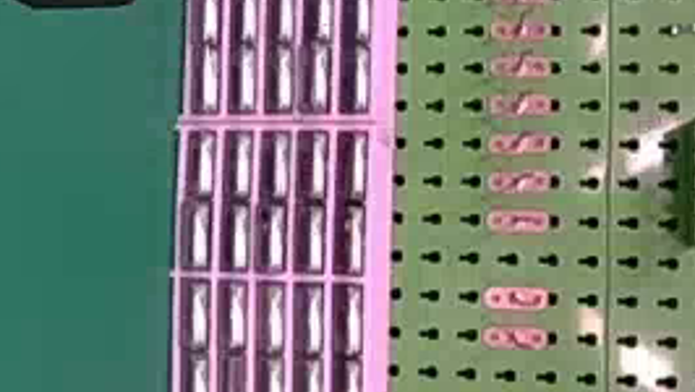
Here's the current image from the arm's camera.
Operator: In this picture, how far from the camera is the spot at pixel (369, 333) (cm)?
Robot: Approx. 59.8cm.
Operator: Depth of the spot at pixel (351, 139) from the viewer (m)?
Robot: Approx. 0.607m.
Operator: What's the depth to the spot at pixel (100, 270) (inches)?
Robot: Approx. 20.7in.
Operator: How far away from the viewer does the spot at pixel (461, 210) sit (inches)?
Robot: Approx. 28.5in.
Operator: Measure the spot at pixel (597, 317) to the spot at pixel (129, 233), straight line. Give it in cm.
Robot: Approx. 54.5cm.
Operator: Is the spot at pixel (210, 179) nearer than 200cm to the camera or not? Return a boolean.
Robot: True
